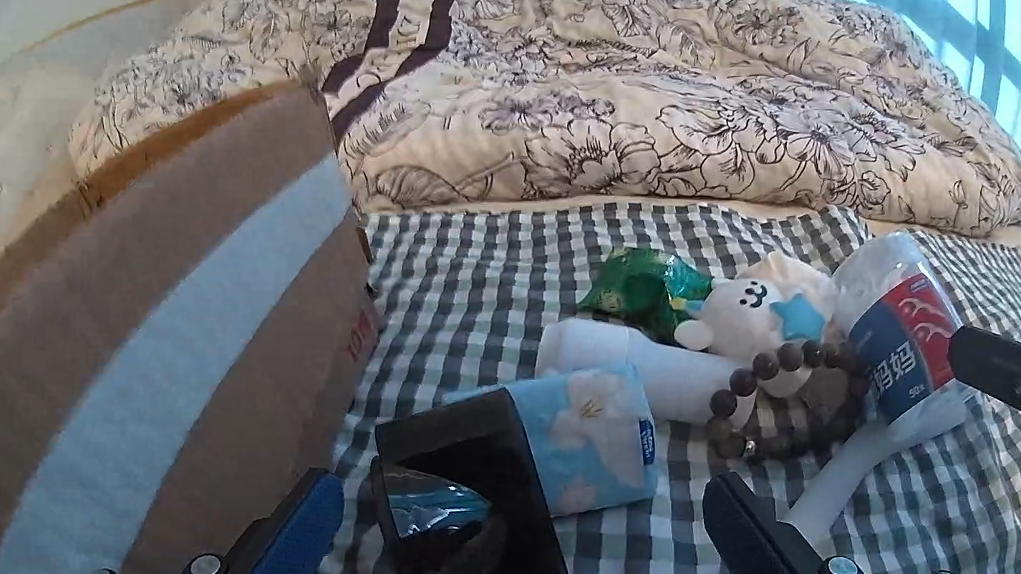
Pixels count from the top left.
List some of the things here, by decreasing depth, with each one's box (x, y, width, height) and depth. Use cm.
- green plastic package: [578, 248, 134, 96], 22.3 cm
- white plastic bottle: [536, 318, 219, 111], 17.7 cm
- white plush toy: [674, 252, 163, 145], 17.5 cm
- dark bead bracelet: [707, 340, 162, 122], 17.3 cm
- blue tissue pack: [448, 366, 211, 150], 14.9 cm

